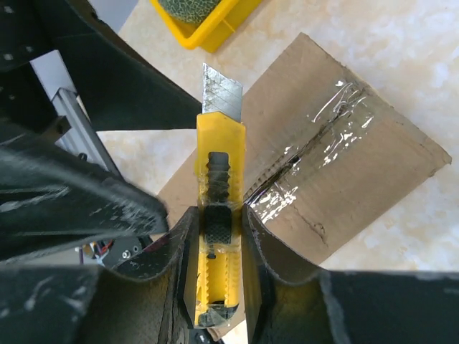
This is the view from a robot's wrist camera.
less depth (the yellow tray at (208, 35) vs the yellow utility knife at (219, 168)):
The yellow utility knife
the yellow utility knife at (219, 168) grip opening:
2.2 cm
Distance (the yellow tray at (208, 35), the yellow utility knife at (219, 168)):
31.0 cm
